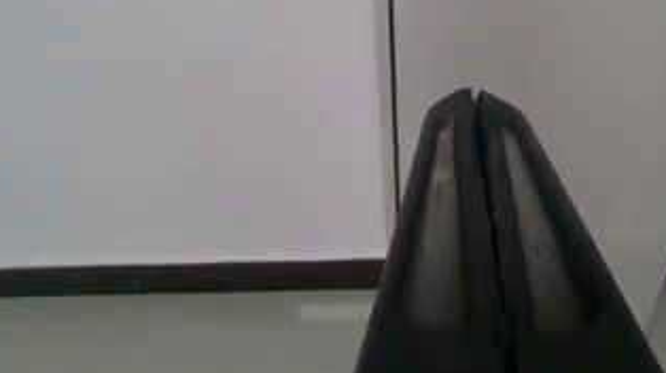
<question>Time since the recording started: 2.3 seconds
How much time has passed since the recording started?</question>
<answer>2.3 seconds</answer>
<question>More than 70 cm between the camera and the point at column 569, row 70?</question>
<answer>no</answer>
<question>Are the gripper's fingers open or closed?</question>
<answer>The gripper's fingers are closed, with their tips together.</answer>
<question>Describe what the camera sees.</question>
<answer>Two dark gripper fingers rise from the bottom right of the view. Behind them are plain, pale surfaces, with a thick dark horizontal strip on the left and a thin dark vertical line running down from the top. No loose objects are in view.</answer>
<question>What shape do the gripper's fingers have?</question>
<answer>They are long and tapered, getting narrower toward the tips.</answer>
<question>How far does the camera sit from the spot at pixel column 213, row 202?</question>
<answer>about 105.7 cm</answer>
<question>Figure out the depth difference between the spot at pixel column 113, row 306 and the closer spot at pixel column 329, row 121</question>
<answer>about 28.7 cm</answer>
